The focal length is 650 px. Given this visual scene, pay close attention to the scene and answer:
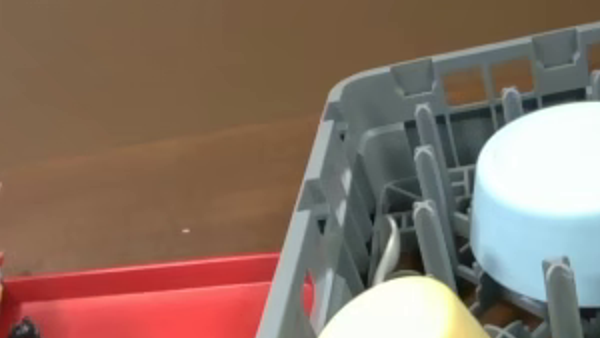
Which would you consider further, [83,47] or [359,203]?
[83,47]

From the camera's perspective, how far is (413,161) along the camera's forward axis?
0.455 meters

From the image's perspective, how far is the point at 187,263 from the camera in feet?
1.526

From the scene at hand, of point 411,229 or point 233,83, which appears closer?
point 411,229

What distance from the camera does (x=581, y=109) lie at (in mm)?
323

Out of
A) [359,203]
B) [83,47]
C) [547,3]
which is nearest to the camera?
[359,203]

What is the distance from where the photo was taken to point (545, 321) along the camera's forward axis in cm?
32.3

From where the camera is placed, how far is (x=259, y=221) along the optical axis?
518mm

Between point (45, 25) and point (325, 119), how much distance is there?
436 mm

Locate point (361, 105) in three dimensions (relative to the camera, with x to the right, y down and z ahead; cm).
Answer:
(4.2, -4.4, 43.7)

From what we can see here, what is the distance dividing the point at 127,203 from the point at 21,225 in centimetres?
11.2

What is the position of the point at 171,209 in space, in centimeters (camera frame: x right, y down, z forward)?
(-11.0, 3.4, 58.3)

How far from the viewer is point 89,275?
1.623 feet

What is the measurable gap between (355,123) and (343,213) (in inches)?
3.49

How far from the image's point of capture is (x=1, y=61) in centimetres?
74.4

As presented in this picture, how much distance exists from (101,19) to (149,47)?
0.056 meters

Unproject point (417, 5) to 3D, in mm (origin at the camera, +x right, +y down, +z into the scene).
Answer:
(110, -153, 589)

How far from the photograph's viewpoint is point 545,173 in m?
0.293

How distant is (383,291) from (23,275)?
1.374 ft

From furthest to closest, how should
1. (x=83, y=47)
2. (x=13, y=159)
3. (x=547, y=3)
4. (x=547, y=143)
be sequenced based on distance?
(x=13, y=159) > (x=83, y=47) > (x=547, y=3) > (x=547, y=143)

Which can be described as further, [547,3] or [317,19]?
[317,19]

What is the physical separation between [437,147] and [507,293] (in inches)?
4.47

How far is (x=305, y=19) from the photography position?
625 mm
